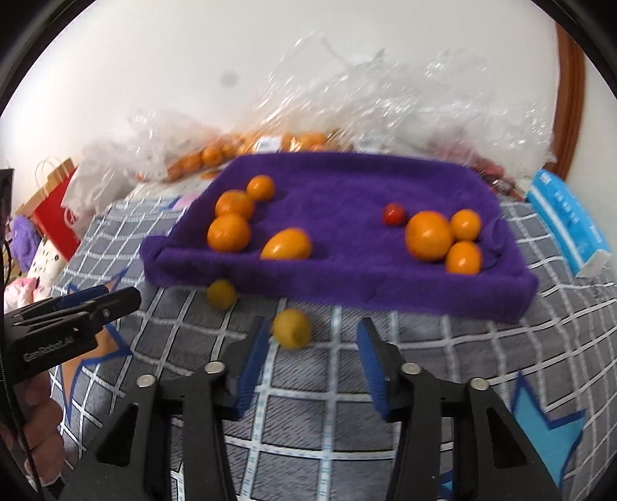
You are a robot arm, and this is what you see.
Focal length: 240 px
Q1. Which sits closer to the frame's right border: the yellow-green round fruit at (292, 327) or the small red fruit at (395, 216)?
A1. the small red fruit

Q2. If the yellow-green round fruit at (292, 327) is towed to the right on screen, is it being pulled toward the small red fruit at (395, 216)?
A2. yes

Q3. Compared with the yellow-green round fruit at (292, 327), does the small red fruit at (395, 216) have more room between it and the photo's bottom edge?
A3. yes

